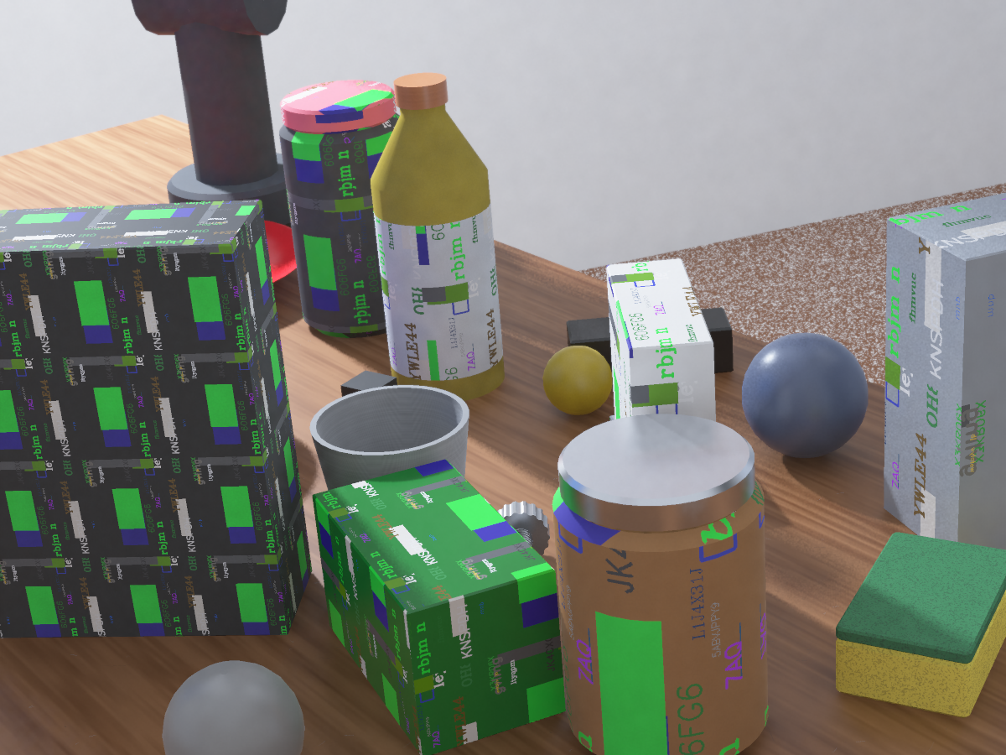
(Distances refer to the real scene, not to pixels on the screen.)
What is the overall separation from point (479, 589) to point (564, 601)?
0.037 metres

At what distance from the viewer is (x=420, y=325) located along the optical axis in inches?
42.04

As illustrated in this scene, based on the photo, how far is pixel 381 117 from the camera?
1.138 m

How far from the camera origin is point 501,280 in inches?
49.62

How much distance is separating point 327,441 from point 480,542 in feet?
0.469

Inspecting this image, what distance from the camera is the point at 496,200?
364.5cm

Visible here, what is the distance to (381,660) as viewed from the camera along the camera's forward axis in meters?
0.794

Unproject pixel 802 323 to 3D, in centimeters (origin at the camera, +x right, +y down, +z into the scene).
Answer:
(55.9, -10.1, 343.4)

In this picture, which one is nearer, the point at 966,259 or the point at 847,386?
the point at 966,259

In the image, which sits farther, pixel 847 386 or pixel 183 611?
pixel 847 386

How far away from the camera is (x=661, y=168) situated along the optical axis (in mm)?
3747

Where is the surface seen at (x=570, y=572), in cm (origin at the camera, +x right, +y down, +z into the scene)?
(2.7, 7.7, 72.5)

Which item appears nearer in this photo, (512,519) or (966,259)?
(966,259)

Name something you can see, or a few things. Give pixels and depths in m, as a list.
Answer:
- ball (805, 395): 0.949 m
- jar (662, 587): 0.703 m

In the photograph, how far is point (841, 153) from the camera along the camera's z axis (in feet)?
12.737

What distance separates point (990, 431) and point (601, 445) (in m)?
0.218

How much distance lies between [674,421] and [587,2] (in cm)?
290.3

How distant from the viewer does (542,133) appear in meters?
3.627
